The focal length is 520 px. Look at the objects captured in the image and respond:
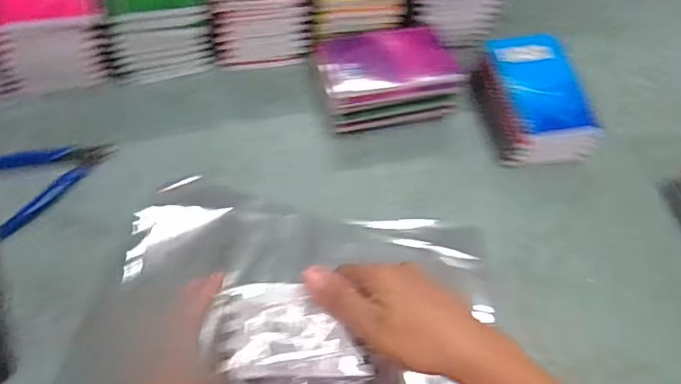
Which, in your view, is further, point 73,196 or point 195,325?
point 73,196

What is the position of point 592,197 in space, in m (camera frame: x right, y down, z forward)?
(0.261, 0.005, 0.533)

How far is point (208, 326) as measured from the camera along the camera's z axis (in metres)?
0.327

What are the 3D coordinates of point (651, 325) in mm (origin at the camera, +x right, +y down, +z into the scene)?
(294, 125, 492)

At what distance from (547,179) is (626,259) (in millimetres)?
109

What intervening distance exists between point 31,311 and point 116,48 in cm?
26.4

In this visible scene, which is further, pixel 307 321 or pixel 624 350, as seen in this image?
pixel 624 350

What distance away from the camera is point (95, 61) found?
1.776ft

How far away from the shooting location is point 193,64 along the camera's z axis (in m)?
0.590

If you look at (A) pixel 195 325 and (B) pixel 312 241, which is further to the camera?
(B) pixel 312 241

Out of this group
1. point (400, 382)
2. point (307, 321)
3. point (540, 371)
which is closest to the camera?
point (540, 371)

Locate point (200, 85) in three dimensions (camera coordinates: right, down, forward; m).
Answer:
(-0.160, -0.123, 0.600)

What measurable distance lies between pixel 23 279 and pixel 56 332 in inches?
2.13

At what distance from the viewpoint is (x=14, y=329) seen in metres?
0.449

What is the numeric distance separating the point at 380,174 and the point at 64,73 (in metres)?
0.347

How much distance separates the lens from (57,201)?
0.499 metres

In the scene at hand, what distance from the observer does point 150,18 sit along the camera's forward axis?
0.528 m

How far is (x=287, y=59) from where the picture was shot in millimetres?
603

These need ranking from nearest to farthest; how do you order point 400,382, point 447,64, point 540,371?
point 540,371 < point 400,382 < point 447,64

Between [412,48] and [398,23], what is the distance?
0.040 meters

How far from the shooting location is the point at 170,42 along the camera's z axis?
0.560 meters

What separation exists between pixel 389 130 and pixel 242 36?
19.2 centimetres

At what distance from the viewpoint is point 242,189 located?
54.8 cm
